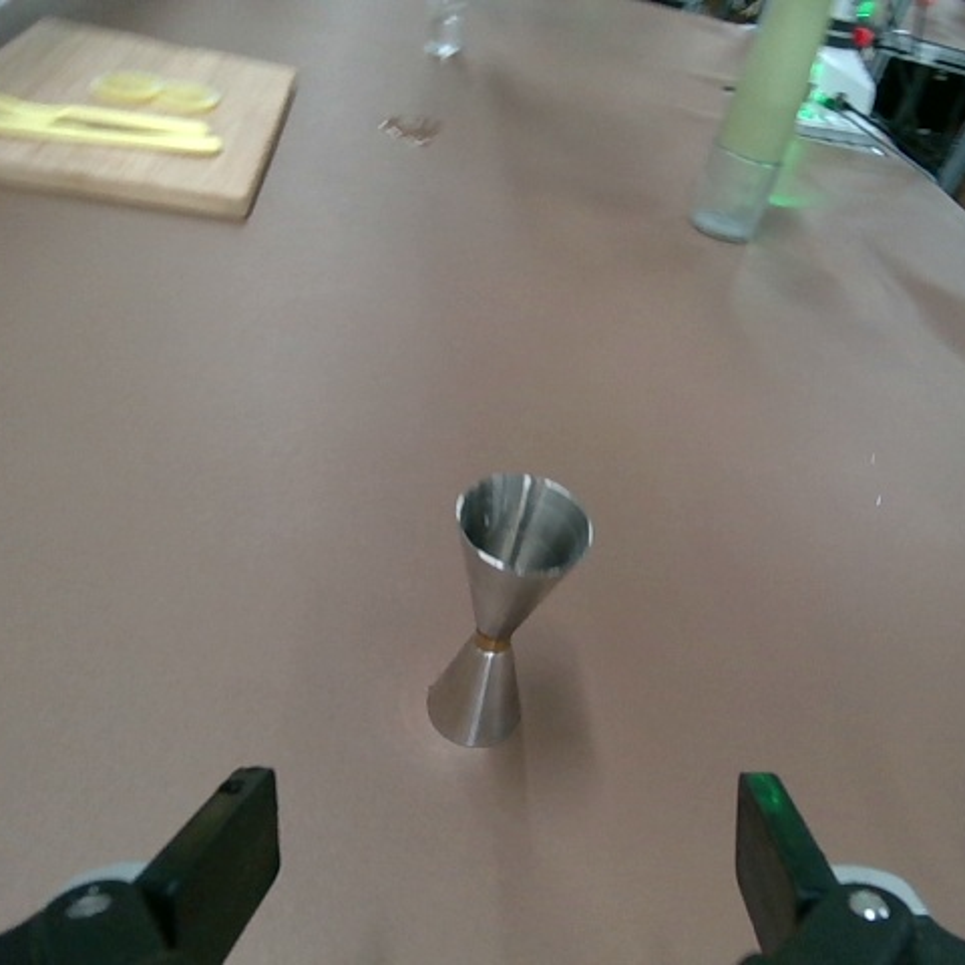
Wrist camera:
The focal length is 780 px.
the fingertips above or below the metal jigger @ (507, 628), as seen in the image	below
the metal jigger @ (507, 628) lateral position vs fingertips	left: 0.010 meters
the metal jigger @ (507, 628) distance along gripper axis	0.138 meters
